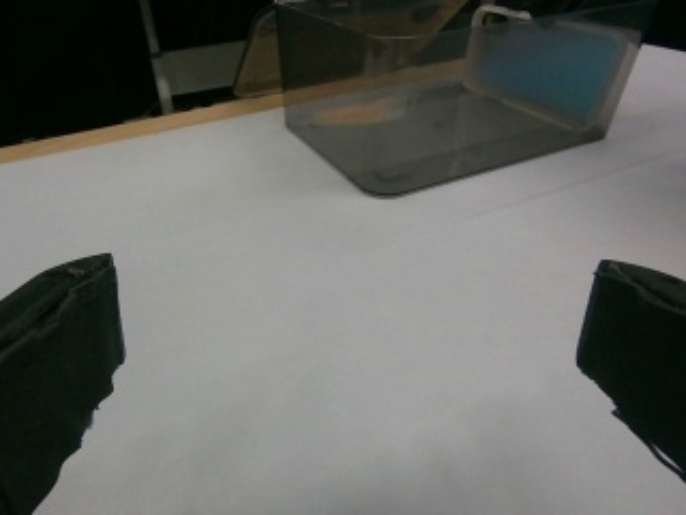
### In this image, which is closer: point (13, 451) or point (67, 204)?
Point (13, 451).

### Point (18, 483) is it farther from camera than point (485, 200)? Reply YES or NO.
NO.

### From the camera's point of view, is point (427, 131) or point (552, 136) farther away?
Point (552, 136).

### Less than 50 cm between the lens and point (594, 101)? Reply YES or NO.
YES.

